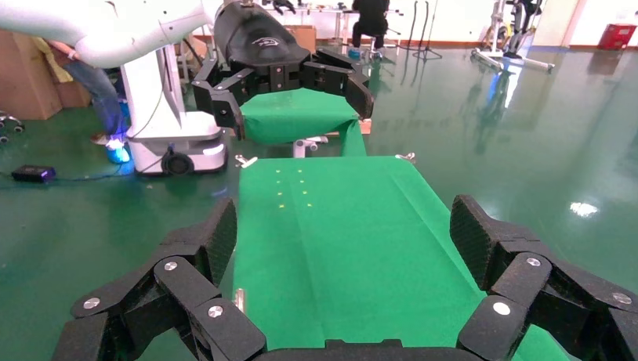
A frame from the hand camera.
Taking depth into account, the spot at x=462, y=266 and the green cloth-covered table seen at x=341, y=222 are 293 millimeters apart.
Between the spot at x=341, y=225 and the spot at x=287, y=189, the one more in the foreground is the spot at x=341, y=225.
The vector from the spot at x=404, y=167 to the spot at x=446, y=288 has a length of 473 millimeters.
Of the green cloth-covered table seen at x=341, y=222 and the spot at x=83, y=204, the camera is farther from the spot at x=83, y=204.
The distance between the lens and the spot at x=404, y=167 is 1071 millimeters.
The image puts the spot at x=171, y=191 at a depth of 1739 millimeters.
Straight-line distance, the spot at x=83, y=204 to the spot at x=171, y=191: 405 millimeters.
